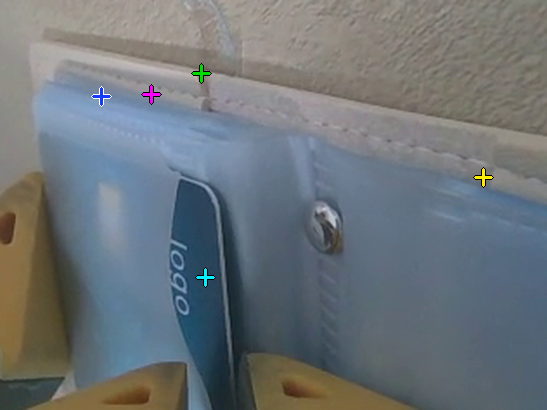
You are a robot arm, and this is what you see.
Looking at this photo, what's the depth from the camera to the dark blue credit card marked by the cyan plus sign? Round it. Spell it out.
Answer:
Ten centimetres.
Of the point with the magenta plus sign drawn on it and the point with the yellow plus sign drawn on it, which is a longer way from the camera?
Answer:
The point with the magenta plus sign drawn on it.
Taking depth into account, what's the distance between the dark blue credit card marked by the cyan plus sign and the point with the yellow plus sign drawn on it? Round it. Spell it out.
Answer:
Four centimetres.
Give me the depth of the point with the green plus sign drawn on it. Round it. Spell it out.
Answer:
Ten centimetres.
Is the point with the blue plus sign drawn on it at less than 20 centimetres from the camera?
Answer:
Yes.
